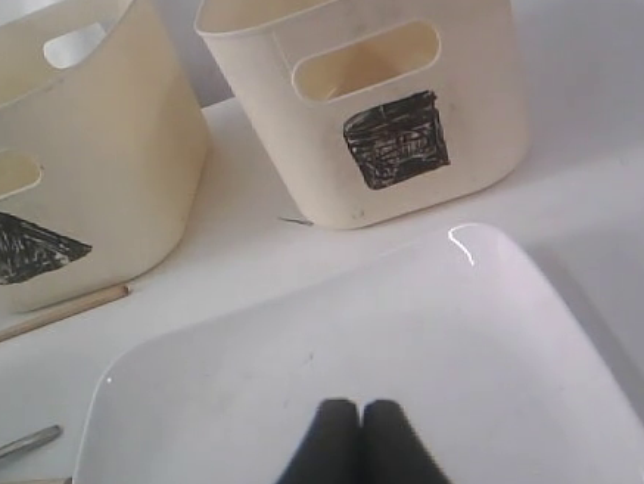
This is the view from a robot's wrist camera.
- closer: the surface at (492, 137) or the white plate at (498, 360): the white plate at (498, 360)
- depth of the surface at (65, 77): 43.5 cm
- the surface at (117, 326) range from camera: 48.6 cm
- the surface at (445, 28)-to-surface at (14, 297) depth gap: 16.2 cm
